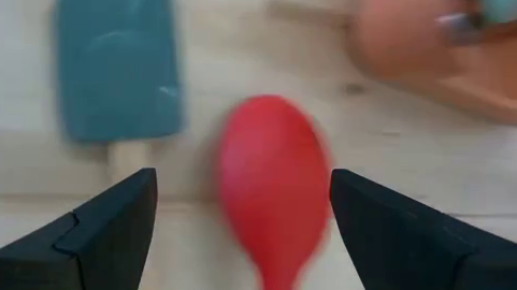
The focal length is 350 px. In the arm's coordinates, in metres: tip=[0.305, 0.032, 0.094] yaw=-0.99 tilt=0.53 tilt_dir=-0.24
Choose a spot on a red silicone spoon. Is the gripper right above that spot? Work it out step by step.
Red silicone spoon: pixel (273, 165)
Spot straight below the gripper: (169, 158)
Error right in the picture ≈ 0.044 m
Error up in the picture ≈ -0.002 m
Picture right, in the arm's axes = (cos(yaw), sin(yaw)) = (cos(-0.99), sin(-0.99)) = (0.549, -0.836)
Picture up, in the arm's axes = (-sin(yaw), cos(yaw)) = (0.836, 0.549)
Move = error right * picture right + error up * picture up = 0.044 * (0.549, -0.836) + (-0.002) * (0.836, 0.549) = (0.022, -0.038) m
Goal = tip + move = (0.305, 0.032) + (0.022, -0.038) = (0.327, -0.006) m
Distance to move = sqrt(0.022^2 + (-0.038)^2) = 0.044 m
Lined up (within 0.02 m)? 0.044 >= 0.02, so no
